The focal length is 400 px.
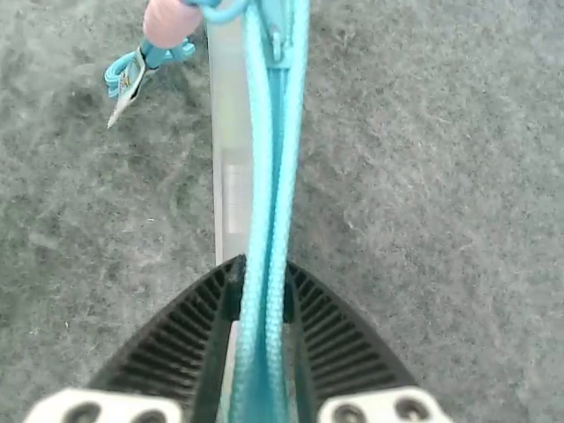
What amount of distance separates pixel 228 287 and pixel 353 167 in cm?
12.3

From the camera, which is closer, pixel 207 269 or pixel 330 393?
pixel 330 393

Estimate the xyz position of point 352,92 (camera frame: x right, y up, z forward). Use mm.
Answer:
(35, 68, 226)

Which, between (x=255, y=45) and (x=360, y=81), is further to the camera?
(x=360, y=81)

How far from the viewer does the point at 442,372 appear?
0.215 metres

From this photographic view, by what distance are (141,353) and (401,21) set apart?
23.0 cm

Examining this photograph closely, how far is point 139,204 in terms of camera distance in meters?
0.197

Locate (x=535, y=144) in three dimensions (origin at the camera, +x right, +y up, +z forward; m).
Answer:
(0.149, 0.041, 0.243)

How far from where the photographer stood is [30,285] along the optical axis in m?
0.185

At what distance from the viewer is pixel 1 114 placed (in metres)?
0.191

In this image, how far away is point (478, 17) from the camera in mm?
247

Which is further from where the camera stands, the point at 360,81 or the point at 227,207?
the point at 360,81

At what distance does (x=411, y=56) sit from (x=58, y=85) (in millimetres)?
192

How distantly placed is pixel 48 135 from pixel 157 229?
0.069m

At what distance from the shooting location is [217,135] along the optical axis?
204 millimetres

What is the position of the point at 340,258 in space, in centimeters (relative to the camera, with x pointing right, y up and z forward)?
(2.7, -2.5, 21.3)

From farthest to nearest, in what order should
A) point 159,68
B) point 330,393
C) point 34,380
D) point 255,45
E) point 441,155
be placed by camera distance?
point 441,155 > point 159,68 > point 34,380 > point 255,45 > point 330,393

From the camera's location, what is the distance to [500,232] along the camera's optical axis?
9.12 inches

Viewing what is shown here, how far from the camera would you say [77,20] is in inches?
8.01

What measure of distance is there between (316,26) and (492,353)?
8.20 inches

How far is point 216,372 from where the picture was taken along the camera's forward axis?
97mm

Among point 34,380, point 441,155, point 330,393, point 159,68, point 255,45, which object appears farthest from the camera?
point 441,155

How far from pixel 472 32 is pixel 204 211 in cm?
19.6
